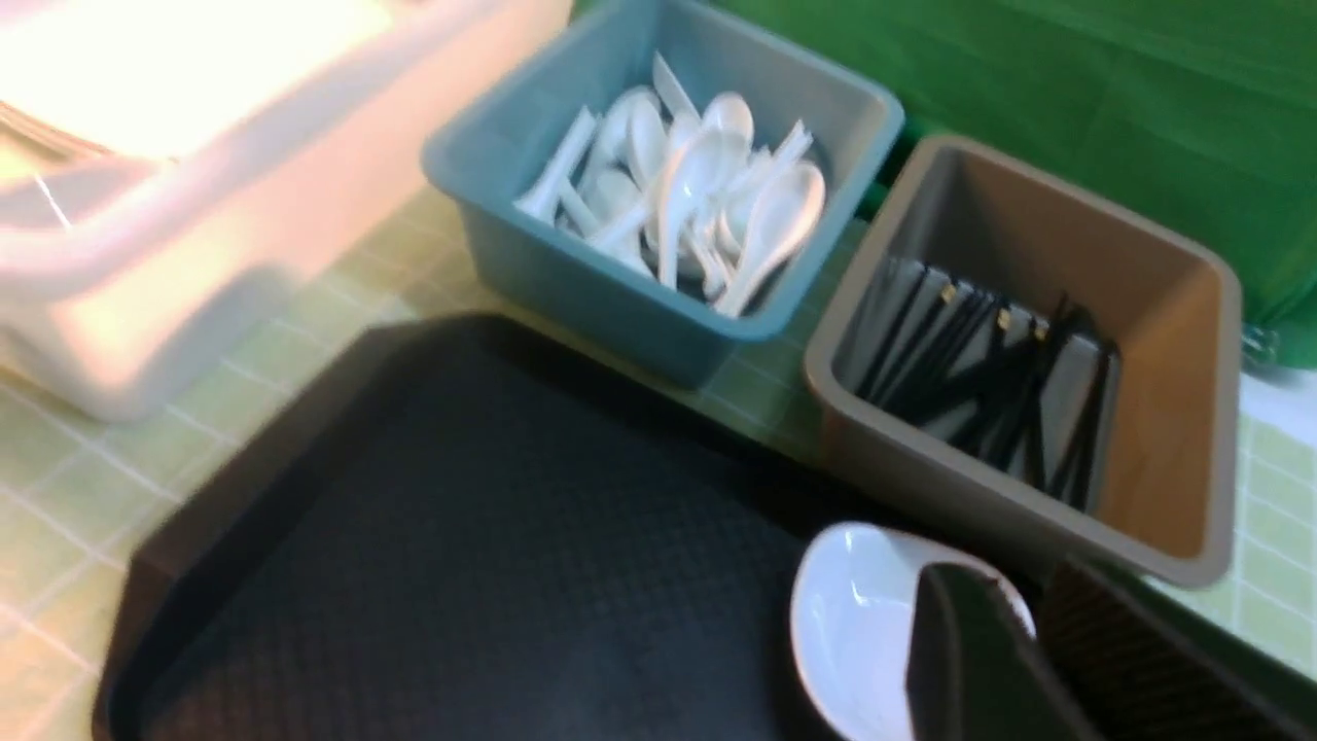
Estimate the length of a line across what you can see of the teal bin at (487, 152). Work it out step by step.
Actual size: about 22.9 cm
Opposite edges: (494, 87), (825, 260)
Size in pixels = sqrt((825 - 494)^2 + (260 - 87)^2) = 373 px
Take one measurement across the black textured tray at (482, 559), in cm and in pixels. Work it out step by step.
Actual size: about 32.9 cm
Opposite edges: (162, 528), (820, 528)
Size in pixels = 820 - 162 = 658 px
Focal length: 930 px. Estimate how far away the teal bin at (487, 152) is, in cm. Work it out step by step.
Depth = focal length * actual size / size in pixels = 930 * 22.9 / 373 = 57.1 cm
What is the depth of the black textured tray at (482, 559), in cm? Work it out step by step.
Depth = focal length * actual size / size in pixels = 930 * 32.9 / 658 = 46.5 cm
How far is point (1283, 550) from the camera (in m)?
0.557
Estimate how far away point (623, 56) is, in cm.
69.0
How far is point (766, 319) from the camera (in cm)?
49.2
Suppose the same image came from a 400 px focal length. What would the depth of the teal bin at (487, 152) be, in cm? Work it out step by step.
Depth = focal length * actual size / size in pixels = 400 * 22.9 / 373 = 24.6 cm
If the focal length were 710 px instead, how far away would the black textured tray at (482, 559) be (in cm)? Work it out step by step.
Depth = focal length * actual size / size in pixels = 710 * 32.9 / 658 = 35.5 cm
